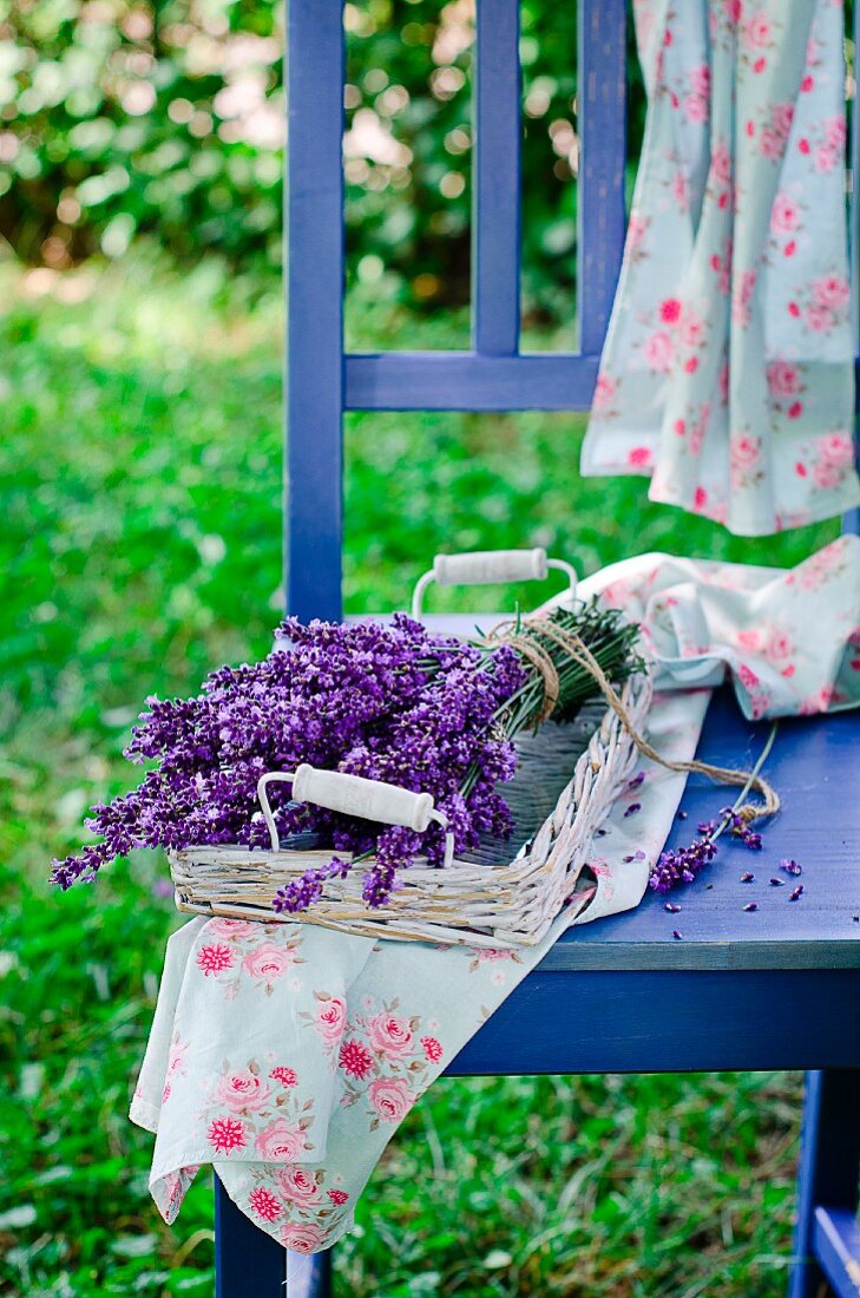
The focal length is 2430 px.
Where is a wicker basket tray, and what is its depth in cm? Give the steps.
Location: (465, 885)
Edge pixels: (181, 909), (628, 777)
Apparent size = √((628 − 181)² + (909 − 777)²) = 466 px
Physical size ≈ 24.9 cm
Depth = focal length × physical size ÷ apparent size = 2430 × 24.9 ÷ 466 = 129.8 cm
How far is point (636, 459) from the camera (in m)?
1.978
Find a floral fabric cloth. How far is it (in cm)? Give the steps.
Location: (341, 1029)
Edge pixels: (151, 1173), (707, 699)
Apparent size = √((707 − 151)² + (1173 − 699)²) = 731 px
Physical size ≈ 39.1 cm
Depth = focal length × physical size ÷ apparent size = 2430 × 39.1 ÷ 731 = 130.0 cm
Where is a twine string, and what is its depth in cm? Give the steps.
Location: (619, 706)
Edge pixels: (499, 623), (774, 813)
Apparent size = √((774 − 499)² + (813 − 623)²) = 334 px
Physical size ≈ 21.2 cm
Depth = focal length × physical size ÷ apparent size = 2430 × 21.2 ÷ 334 = 154.2 cm
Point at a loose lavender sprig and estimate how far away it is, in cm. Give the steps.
Location: (708, 836)
Edge pixels: (660, 892), (776, 723)
Apparent size = √((776 − 660)² + (892 − 723)²) = 205 px
Physical size ≈ 11.9 cm
Depth = focal length × physical size ÷ apparent size = 2430 × 11.9 ÷ 205 = 141.1 cm
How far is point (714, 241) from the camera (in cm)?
190.2
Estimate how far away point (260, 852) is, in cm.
128.6
